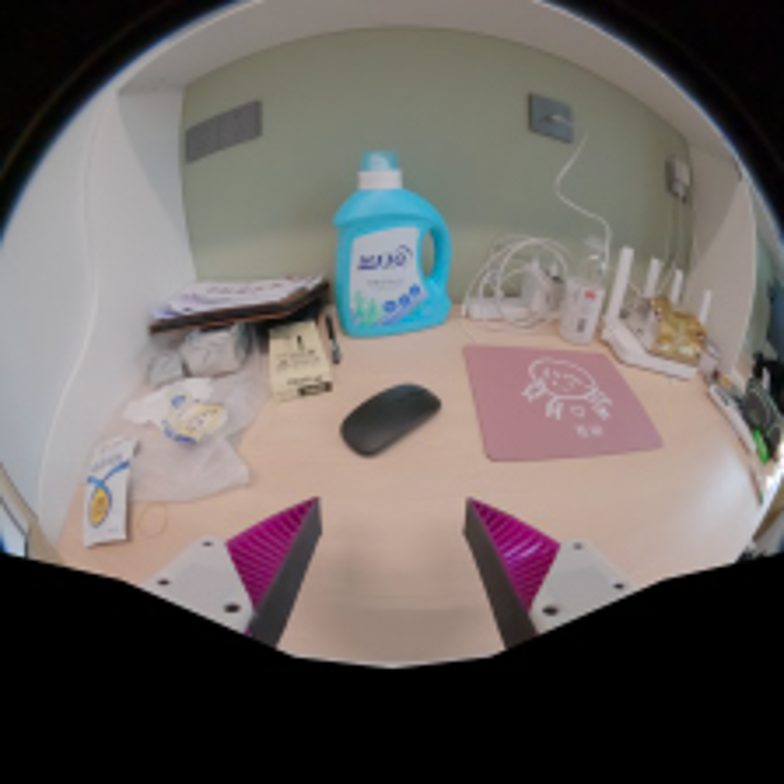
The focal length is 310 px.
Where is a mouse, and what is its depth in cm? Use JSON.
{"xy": [383, 421], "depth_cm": 29.8}
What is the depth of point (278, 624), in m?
0.074
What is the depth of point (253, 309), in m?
0.362
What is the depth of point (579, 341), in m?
0.437
